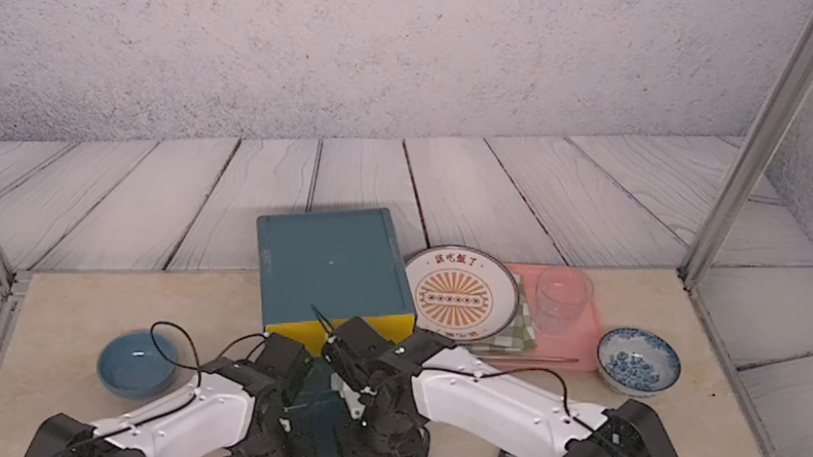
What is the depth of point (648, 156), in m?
1.106
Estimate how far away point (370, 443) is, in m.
0.833
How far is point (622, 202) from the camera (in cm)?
117.0
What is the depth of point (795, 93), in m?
0.987
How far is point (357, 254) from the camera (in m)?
0.946
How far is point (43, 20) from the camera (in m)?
0.943
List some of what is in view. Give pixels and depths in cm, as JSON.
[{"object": "blue white patterned bowl", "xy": [625, 357], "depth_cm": 110.0}, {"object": "clear glass cup", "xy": [562, 294], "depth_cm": 114.5}]
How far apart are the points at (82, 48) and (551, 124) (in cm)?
66.6
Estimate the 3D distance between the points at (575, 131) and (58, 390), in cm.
85.9
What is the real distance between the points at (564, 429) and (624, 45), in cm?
64.5
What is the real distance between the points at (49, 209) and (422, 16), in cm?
64.2
